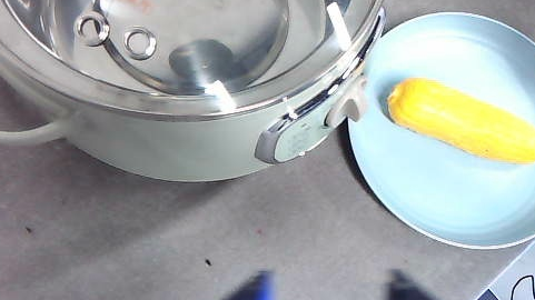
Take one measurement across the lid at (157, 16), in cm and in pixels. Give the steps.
Physical span ≈ 19.3 cm
Endpoints: (9, 16), (375, 16)
Apparent span = 375 - 9 = 366 px
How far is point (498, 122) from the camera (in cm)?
40.0
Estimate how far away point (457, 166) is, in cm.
41.5
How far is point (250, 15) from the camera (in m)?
0.389
